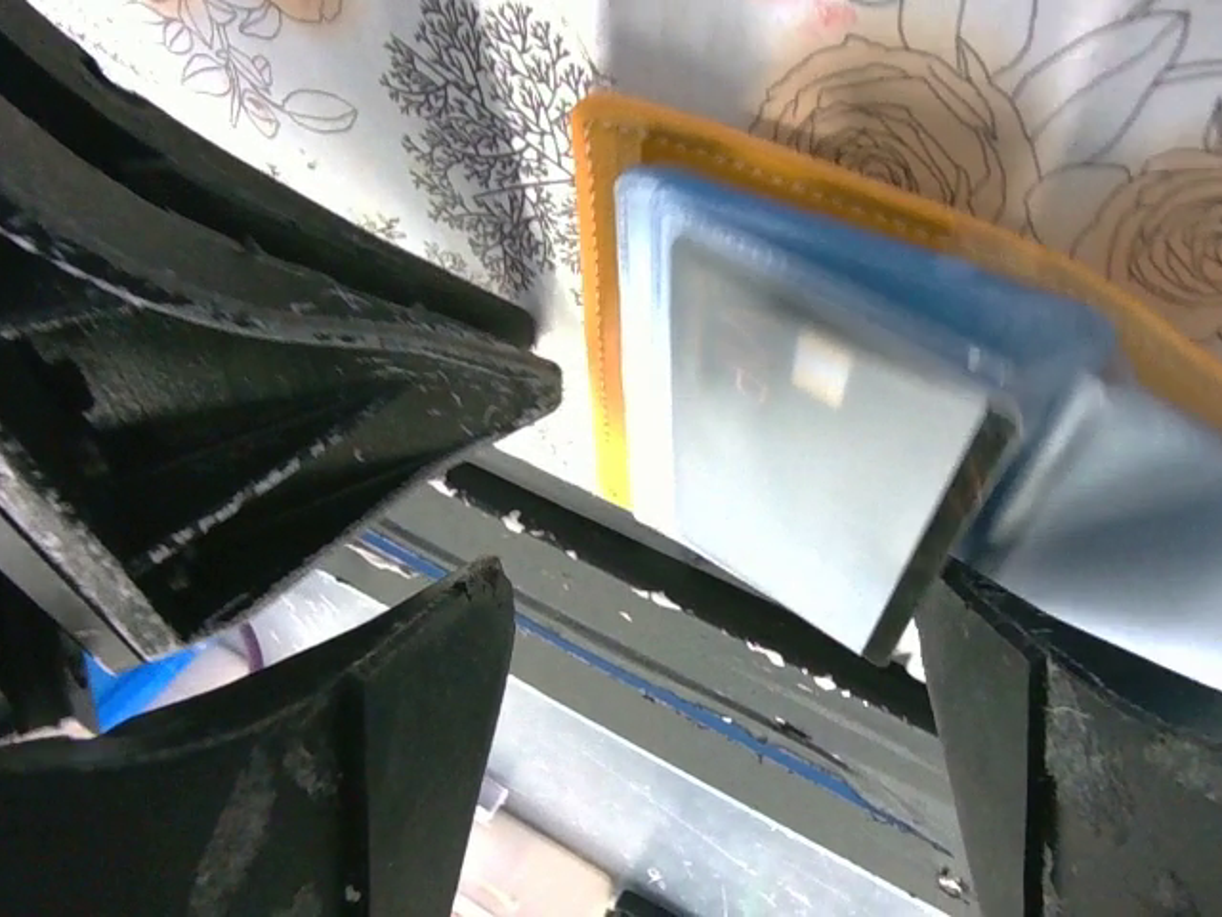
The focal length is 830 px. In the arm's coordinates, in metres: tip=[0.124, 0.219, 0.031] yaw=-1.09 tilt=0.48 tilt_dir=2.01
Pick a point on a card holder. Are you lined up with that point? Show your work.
Card holder: pixel (634, 134)
Where the gripper would land: (749, 512)
Error right in the image ~ -0.026 m
Error up in the image ~ 0.064 m
Image right, in the arm's axes = (cos(yaw), sin(yaw)) = (cos(-1.09), sin(-1.09)) = (0.462, -0.887)
Image up, in the arm's axes = (-sin(yaw), cos(yaw)) = (0.887, 0.462)
Move = error right * image right + error up * image up = -0.026 * (0.462, -0.887) + 0.064 * (0.887, 0.462) = (0.045, 0.053) m
Target = tip + move = (0.124, 0.219) + (0.045, 0.053) = (0.169, 0.272) m
Length of the move = sqrt(0.045**2 + 0.053**2) = 0.070 m
Lined up (within 0.02 m)? 0.070 >= 0.02, so no
